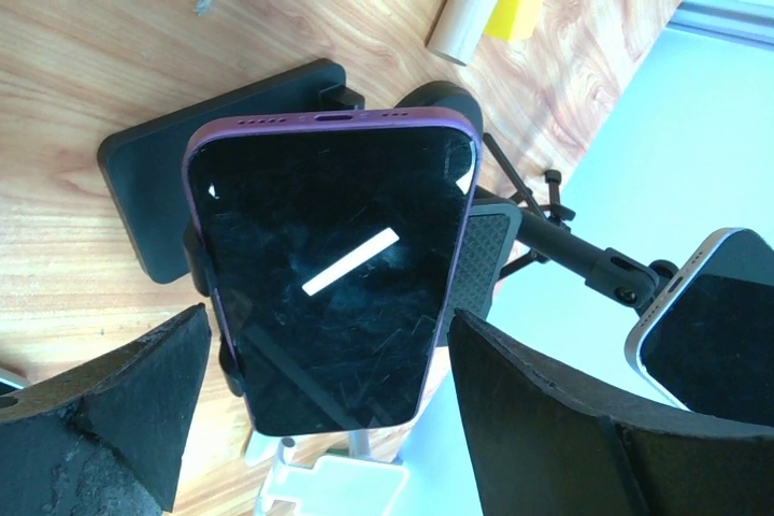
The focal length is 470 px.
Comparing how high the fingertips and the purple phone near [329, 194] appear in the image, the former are lower.
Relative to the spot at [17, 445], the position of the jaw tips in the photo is higher.
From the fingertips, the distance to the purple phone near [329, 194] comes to 6 centimetres.
